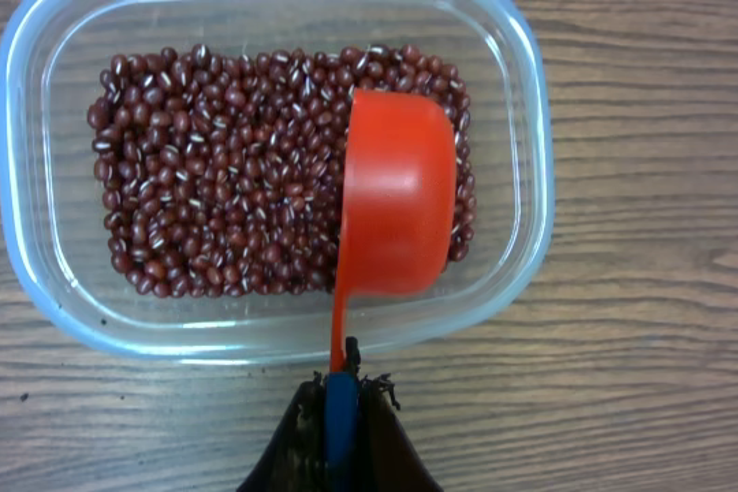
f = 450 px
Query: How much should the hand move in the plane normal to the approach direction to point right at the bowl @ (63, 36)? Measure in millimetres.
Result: 122 mm left, 74 mm up
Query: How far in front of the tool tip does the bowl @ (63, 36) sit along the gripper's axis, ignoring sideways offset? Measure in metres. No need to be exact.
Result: about 0.13 m
